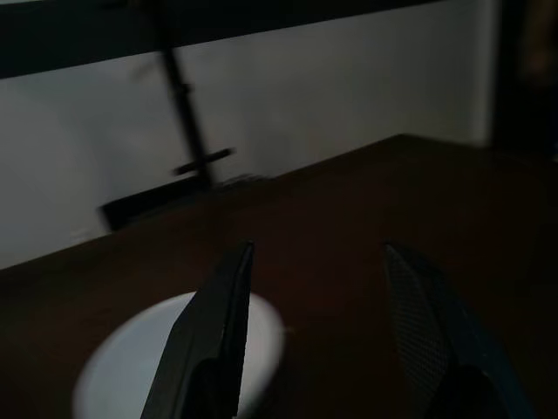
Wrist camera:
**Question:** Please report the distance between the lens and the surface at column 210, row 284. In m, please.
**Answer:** 0.087 metres.

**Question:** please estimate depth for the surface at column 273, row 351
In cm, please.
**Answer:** 26.1 centimetres.

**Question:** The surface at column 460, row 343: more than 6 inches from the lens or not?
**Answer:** Nope.

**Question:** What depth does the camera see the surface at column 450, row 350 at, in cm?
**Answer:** 6.7 centimetres.

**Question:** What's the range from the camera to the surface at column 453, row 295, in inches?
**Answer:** 3.1 inches.

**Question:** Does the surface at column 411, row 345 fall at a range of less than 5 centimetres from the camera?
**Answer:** Nope.

